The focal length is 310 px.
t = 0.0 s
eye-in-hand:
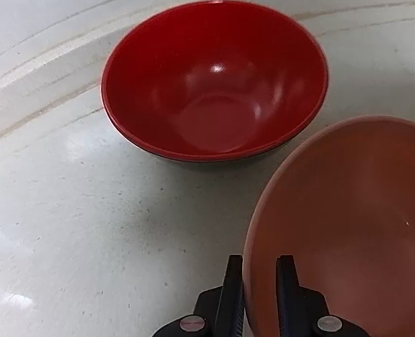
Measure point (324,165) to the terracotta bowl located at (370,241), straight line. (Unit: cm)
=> 4.8
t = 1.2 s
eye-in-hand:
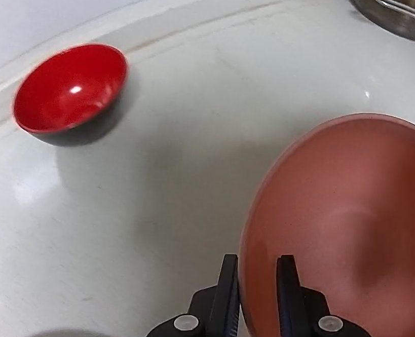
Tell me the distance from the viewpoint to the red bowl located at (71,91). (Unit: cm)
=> 31.2
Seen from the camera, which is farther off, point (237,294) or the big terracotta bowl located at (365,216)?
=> big terracotta bowl located at (365,216)
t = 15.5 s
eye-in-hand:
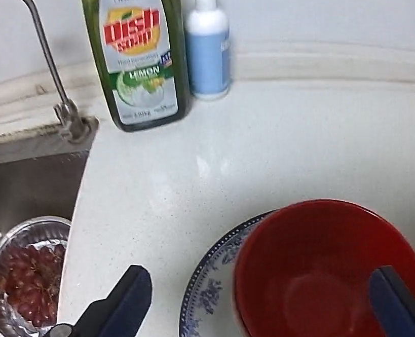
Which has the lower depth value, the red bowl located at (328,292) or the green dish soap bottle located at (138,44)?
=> red bowl
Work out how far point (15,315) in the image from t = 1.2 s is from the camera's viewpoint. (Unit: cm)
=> 21.3
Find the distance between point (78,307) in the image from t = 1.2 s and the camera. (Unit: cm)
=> 22.0
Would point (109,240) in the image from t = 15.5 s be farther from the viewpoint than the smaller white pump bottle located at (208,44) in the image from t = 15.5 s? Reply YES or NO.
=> NO
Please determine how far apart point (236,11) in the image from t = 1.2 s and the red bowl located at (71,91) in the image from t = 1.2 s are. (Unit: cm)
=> 27.3
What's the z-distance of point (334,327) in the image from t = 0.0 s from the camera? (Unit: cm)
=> 6.7
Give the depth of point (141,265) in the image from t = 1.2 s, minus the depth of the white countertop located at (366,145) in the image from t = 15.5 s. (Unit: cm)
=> -12.3
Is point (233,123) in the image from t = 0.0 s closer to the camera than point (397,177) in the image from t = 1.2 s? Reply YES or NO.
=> NO
